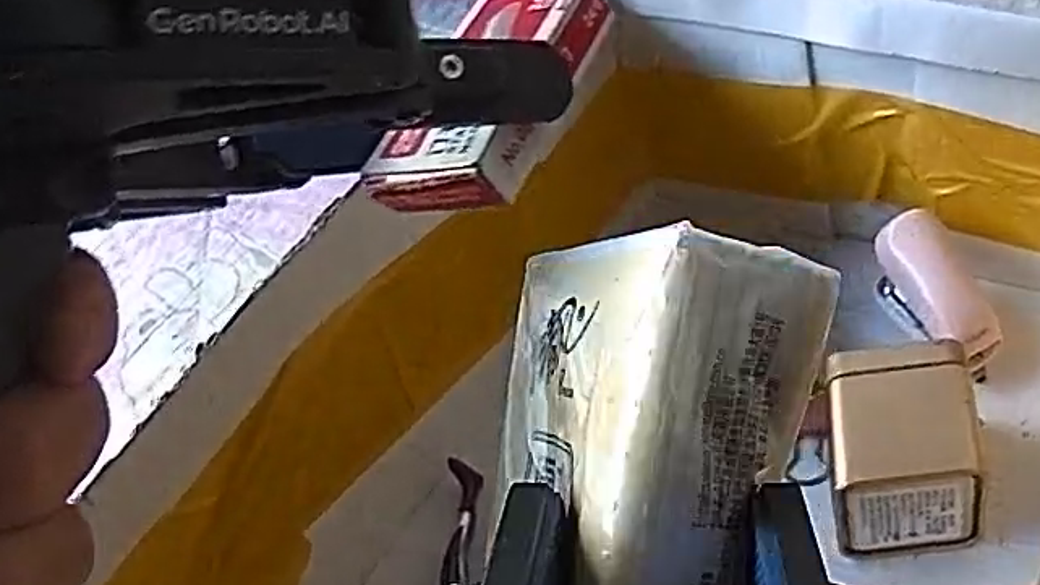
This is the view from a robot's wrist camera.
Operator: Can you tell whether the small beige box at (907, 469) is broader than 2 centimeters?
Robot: Yes
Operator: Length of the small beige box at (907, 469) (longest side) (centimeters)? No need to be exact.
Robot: Looks like 6 centimeters.
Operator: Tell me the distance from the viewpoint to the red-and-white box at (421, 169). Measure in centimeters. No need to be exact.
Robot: The red-and-white box at (421, 169) sits about 22 centimeters away.
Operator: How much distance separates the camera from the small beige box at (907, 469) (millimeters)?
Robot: About 277 millimeters from the camera.
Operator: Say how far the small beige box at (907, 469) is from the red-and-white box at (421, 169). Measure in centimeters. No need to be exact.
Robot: Close to 16 centimeters.
